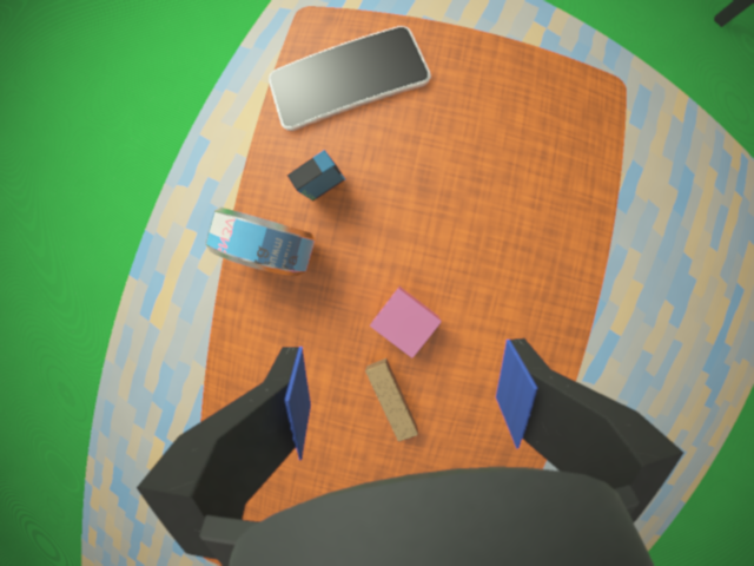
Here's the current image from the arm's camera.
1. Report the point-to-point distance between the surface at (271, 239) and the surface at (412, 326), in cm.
13
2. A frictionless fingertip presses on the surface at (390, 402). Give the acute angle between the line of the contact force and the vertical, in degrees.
0
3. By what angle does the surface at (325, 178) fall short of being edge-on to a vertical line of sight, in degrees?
1
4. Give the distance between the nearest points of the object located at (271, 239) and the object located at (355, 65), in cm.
9
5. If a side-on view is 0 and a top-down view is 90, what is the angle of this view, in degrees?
84
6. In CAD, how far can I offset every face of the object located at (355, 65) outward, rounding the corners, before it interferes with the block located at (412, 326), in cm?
17
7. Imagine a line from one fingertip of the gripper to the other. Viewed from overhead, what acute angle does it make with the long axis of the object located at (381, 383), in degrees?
68
